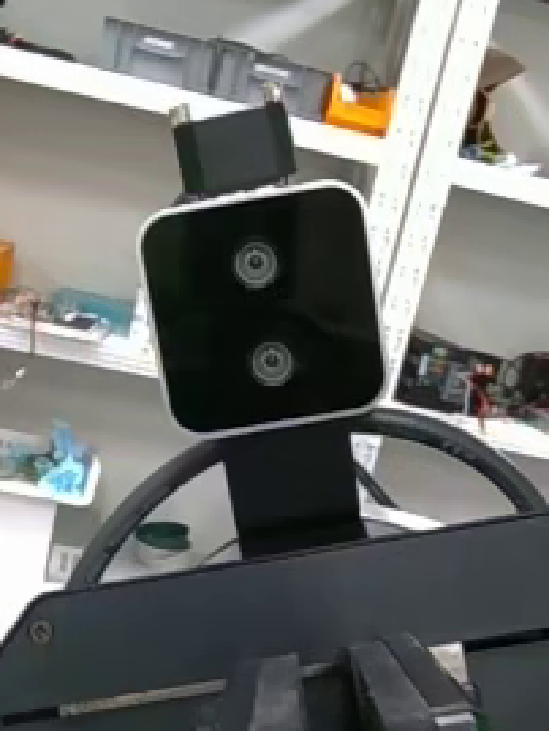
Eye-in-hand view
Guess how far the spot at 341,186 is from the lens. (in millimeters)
around 200mm
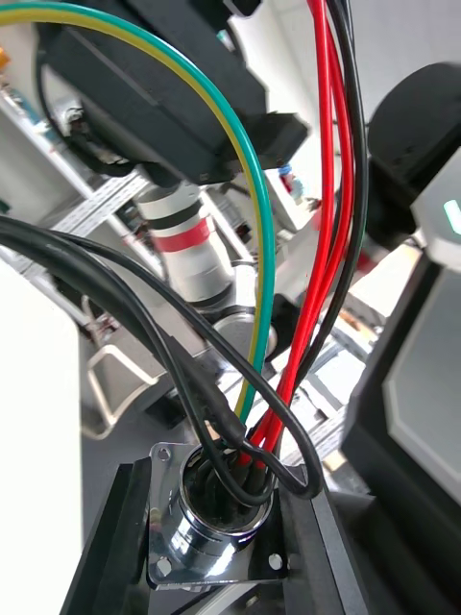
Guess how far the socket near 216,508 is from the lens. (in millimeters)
around 95mm
